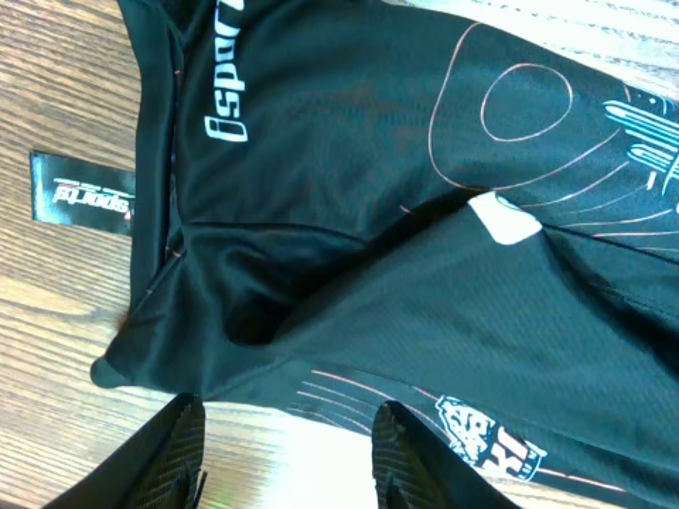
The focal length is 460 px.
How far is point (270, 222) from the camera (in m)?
0.18
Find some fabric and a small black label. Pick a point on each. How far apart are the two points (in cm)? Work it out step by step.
Fabric: pixel (436, 221), depth ≈ 16.8 cm
Small black label: pixel (84, 191), depth ≈ 19.0 cm
Offset in the image plane ≈ 14.0 cm
Depth offset = 19.0 − 16.8 = 2.2 cm
Straight-line distance = √(offset in the image plane² + depth offset²) = √(14.0² + 2.2²) = 14.2 cm
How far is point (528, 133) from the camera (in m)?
0.15
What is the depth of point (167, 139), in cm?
17.1
